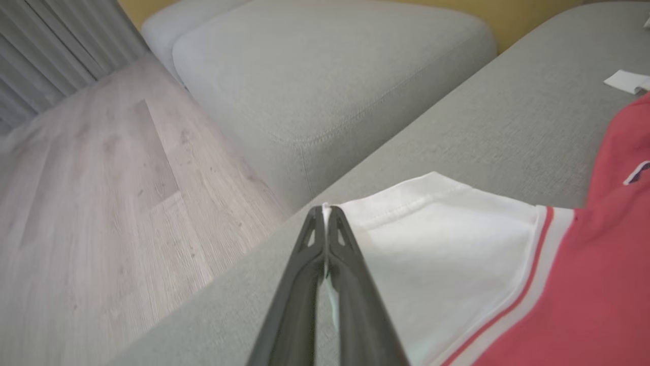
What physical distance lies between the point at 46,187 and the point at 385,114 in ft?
5.792

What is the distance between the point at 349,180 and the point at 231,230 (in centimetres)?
55.7

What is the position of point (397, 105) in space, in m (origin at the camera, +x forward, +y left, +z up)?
(0.433, -0.128, 0.154)

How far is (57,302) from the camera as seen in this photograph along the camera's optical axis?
29.13 inches

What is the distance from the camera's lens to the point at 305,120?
0.415 metres

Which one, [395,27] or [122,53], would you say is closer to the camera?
[395,27]

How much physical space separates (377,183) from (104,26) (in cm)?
329.7

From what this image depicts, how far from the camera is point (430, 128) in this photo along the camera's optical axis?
0.302 meters

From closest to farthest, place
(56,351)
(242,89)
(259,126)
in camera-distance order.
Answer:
1. (259,126)
2. (242,89)
3. (56,351)

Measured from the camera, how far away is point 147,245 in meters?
0.797

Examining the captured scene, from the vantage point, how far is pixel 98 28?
86.56 inches

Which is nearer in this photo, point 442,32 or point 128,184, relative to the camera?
point 442,32

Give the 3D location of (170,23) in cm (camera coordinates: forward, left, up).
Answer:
(129.3, 83.2, 92.0)

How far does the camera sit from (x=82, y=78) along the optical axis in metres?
2.310

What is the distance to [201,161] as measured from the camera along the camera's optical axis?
1.015 m

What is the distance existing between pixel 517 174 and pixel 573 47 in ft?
0.900

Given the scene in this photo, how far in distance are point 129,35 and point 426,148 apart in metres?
3.299

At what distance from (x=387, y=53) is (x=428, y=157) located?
0.305m

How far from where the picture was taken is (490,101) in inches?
11.60

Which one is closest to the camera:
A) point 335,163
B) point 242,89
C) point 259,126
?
point 335,163

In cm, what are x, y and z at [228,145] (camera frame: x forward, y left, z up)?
(103.7, 40.4, 20.1)

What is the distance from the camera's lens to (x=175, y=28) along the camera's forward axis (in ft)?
3.827
